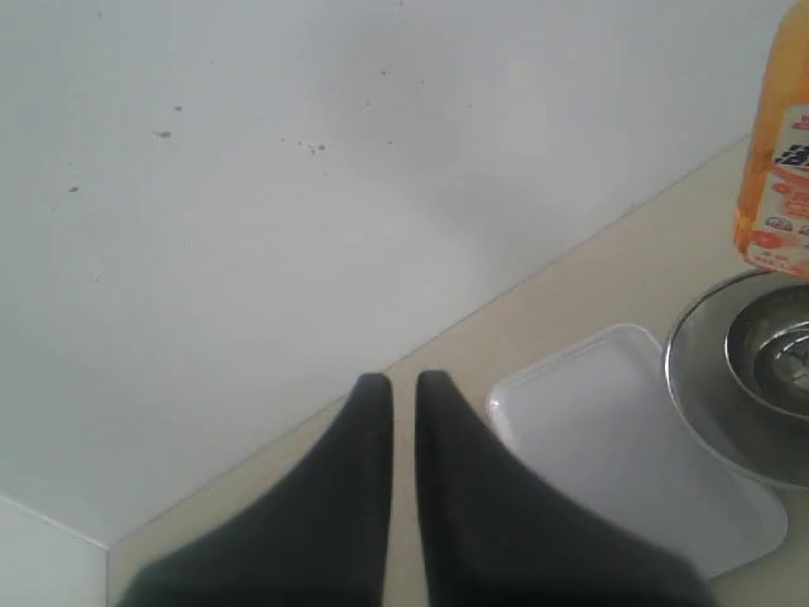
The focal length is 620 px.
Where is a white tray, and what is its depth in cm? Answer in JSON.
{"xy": [588, 417], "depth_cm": 65.0}
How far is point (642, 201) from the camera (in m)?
0.790
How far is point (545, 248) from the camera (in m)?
0.771
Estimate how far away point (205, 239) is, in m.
0.596
